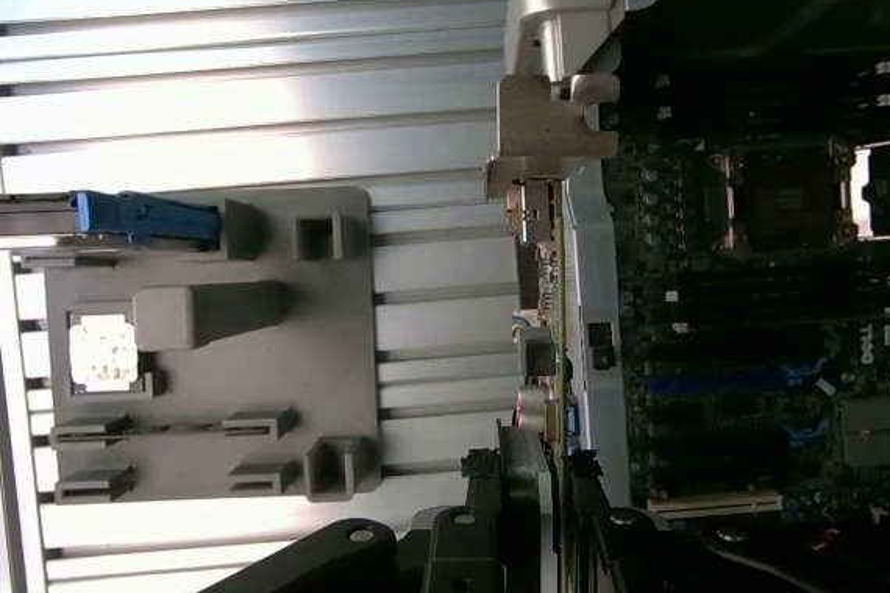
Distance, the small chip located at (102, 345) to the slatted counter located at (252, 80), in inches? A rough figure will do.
8 inches
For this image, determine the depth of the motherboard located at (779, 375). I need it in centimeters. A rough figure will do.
41 centimeters
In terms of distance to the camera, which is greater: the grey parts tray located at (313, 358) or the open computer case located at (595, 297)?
the grey parts tray
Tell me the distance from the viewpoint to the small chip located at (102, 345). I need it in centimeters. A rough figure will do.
40 centimeters
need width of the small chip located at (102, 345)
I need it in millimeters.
45 millimeters
